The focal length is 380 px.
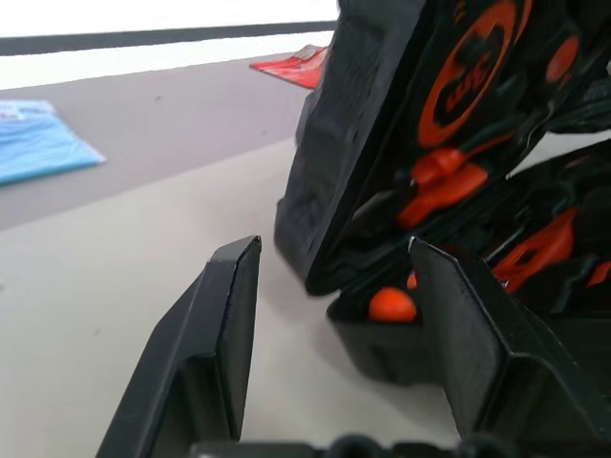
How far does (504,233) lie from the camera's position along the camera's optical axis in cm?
17.0

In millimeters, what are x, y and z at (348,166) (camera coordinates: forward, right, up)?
(102, 12, 17)

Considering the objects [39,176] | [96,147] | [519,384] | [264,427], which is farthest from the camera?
[96,147]

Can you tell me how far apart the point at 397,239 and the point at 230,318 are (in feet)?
0.343

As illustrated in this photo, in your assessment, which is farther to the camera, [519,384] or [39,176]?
[39,176]

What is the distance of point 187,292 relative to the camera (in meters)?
0.072

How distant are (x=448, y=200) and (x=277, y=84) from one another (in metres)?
0.462

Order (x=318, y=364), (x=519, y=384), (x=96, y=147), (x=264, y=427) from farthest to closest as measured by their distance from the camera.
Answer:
1. (x=96, y=147)
2. (x=318, y=364)
3. (x=264, y=427)
4. (x=519, y=384)

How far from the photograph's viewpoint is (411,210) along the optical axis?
15.5 centimetres

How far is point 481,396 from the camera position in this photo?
6.7 cm

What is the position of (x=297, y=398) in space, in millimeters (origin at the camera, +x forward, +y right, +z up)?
(134, -3, -60)

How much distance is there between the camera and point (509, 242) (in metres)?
0.167

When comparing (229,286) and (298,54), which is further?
(298,54)

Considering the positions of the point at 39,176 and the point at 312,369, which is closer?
the point at 312,369

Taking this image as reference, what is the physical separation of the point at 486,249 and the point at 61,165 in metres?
0.295

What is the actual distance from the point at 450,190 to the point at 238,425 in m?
0.129

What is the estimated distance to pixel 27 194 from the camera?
251 millimetres

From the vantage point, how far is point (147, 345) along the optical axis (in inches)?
2.53

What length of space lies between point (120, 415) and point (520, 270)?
6.06 inches

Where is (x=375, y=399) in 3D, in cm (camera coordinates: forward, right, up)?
(13.9, 2.6, -6.3)

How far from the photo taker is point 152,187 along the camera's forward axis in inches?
10.38

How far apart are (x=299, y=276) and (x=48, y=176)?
0.781 ft

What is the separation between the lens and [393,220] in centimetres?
15.2
